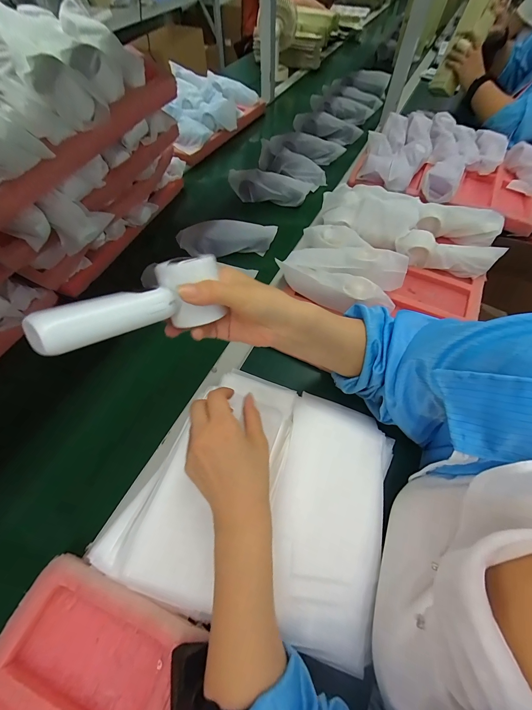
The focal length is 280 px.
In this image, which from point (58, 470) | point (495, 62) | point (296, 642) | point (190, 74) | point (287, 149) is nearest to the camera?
point (296, 642)

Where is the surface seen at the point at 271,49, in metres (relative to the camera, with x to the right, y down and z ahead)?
(0.019, -0.984, 0.913)

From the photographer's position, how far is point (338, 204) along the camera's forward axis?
590 mm

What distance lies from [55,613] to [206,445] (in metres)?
0.252

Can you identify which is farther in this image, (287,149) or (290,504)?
(287,149)

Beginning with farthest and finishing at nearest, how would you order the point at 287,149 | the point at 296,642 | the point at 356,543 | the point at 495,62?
the point at 495,62, the point at 287,149, the point at 356,543, the point at 296,642

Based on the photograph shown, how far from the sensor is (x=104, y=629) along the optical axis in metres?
0.294

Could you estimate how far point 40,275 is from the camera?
20.02 inches

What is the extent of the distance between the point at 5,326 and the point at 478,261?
85.2 cm

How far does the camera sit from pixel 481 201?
0.777 meters

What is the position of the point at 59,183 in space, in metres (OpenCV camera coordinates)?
(-0.322, -0.267, 0.440)

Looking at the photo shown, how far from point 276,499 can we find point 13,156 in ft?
1.820

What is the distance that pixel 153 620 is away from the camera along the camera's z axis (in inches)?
11.26

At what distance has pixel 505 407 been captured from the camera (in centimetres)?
20.4

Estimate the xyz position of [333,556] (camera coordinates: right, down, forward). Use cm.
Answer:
(7.4, 21.9, 30.9)

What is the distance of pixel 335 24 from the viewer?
1.194 m

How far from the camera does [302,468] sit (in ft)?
1.167

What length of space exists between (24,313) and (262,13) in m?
1.116

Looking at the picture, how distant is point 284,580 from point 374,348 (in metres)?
0.273

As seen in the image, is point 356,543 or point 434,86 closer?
point 356,543

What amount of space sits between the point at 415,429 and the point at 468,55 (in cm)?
127.2

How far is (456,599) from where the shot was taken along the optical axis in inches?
7.83

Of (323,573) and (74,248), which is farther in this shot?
(74,248)
